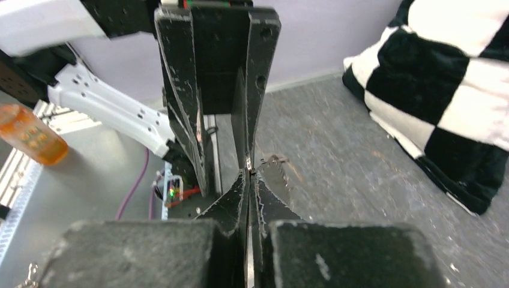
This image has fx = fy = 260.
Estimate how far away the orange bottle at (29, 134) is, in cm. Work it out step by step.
Real size ≈ 8.0 cm
Edge pixels: (19, 149), (40, 120)
Size in the image = √((40 − 19)² + (149 − 120)²) = 36 px
Distance from the camera = focal length × real size / size in the image = 260 × 8.0 / 36 = 57.8 cm
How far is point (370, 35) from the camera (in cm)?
71.3
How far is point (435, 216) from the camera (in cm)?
44.7
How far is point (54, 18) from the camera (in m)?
0.272
